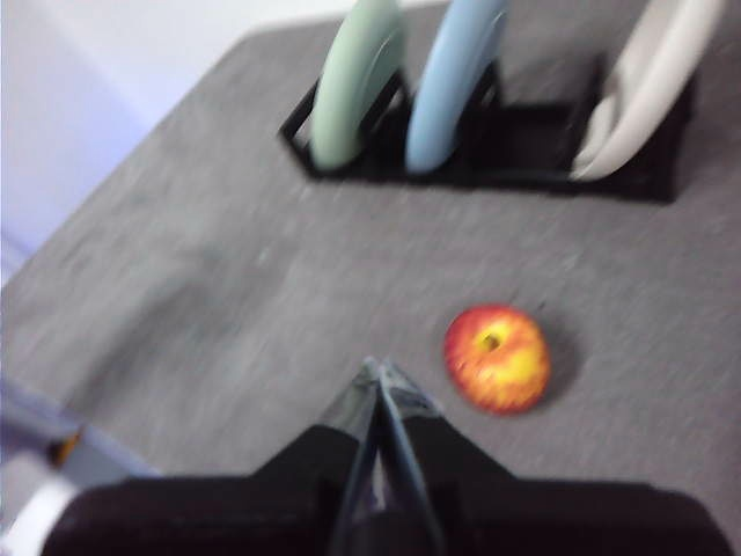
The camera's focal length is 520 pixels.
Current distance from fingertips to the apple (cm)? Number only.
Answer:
21.7
